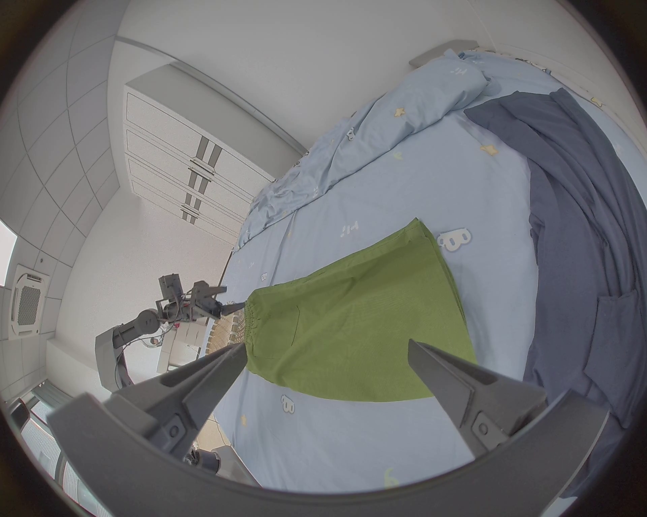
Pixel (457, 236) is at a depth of 21.4 centimeters.
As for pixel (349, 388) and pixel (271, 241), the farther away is pixel (271, 241).
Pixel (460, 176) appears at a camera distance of 23.8 centimeters.
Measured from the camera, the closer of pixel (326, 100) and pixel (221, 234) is pixel (326, 100).
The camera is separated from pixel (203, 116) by 88.5 centimeters.
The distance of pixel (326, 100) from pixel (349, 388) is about 165.4 centimeters.
